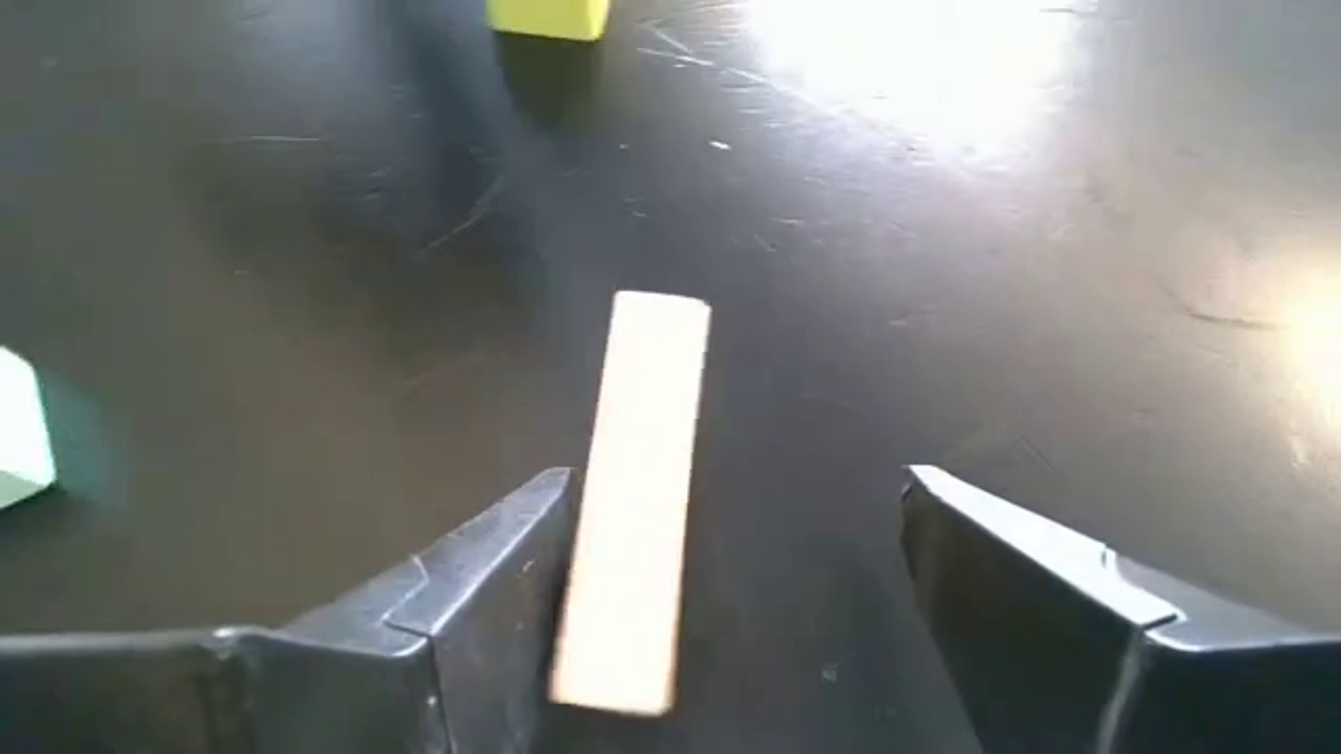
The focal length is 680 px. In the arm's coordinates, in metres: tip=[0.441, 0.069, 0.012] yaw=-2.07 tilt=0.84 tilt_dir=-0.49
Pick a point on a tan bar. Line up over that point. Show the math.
Tan bar: at (635, 493)
Spot straight below the gripper: (741, 521)
Error right in the picture ≈ -0.017 m
Error up in the picture ≈ -0.005 m (measured parallel to the ground, though from here the point appears above the landing spot)
Picture right, in the arm's axes = (cos(yaw), sin(yaw)) = (cos(-2.07), sin(-2.07)) = (-0.479, -0.878)
Picture up, in the arm's axes = (-sin(yaw), cos(yaw)) = (0.878, -0.479)
Move = error right × picture right + error up × picture up = -0.017 × (-0.479, -0.878) + (-0.005) × (0.878, -0.479) = (0.004, 0.017) m
Target = tip + move = (0.441, 0.069) + (0.004, 0.017) = (0.445, 0.086) m
Distance to move = √(0.004² + 0.017²) = 0.017 m
Lined up to begin with (within 0.02 m)? 0.017 < 0.02, so yes
